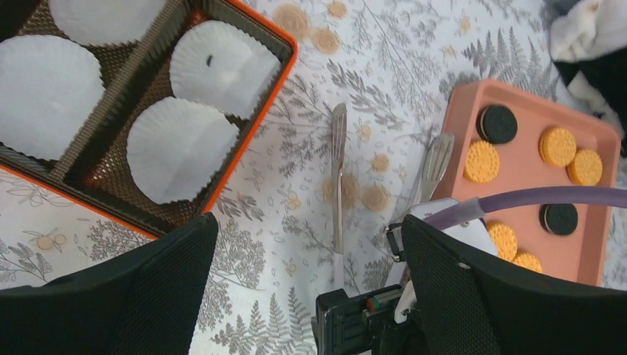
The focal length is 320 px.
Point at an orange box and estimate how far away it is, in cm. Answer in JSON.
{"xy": [88, 177], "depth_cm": 26.5}
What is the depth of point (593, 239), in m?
0.393
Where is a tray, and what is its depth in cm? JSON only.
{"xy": [571, 254], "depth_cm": 39.4}
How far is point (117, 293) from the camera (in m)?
0.074
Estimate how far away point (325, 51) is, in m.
0.338
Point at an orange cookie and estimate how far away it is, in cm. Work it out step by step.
Position in the image: (482, 166)
Edge pixels: (479, 183), (486, 142)
Span in pixels = sqrt((486 - 479)**2 + (183 - 142)**2) = 42 px
True span ~ 4.6 cm
Distance = focal length * true span / span in pixels = 320 * 4.6 / 42 = 35.0 cm
